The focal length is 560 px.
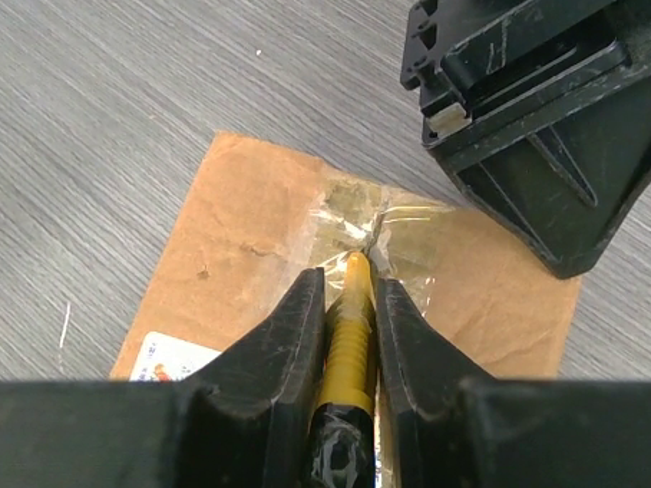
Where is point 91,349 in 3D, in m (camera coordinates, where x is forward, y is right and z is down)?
(0.304, -0.123, 0.055)

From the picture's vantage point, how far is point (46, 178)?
0.331 m

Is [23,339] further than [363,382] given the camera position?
Yes

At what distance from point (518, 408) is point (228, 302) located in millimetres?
181

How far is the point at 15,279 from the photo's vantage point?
319 millimetres

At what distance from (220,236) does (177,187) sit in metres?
0.117

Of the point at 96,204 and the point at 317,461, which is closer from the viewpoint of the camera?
the point at 317,461

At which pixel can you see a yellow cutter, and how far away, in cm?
[349,343], 11.2 cm

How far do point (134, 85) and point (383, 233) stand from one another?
211 millimetres

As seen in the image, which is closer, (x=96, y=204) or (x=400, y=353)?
(x=400, y=353)

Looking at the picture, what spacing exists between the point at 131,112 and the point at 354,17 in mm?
144

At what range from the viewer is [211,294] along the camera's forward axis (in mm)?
209

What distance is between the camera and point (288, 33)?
333 millimetres

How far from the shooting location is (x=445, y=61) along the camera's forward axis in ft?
0.398

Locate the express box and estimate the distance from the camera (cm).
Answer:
(237, 233), 21.3 cm

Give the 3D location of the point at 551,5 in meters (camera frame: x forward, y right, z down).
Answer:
(0.109, 0.046, -0.048)

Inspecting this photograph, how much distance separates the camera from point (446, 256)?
7.89 inches

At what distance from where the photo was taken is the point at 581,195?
0.156 metres

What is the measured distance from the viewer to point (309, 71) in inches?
12.81
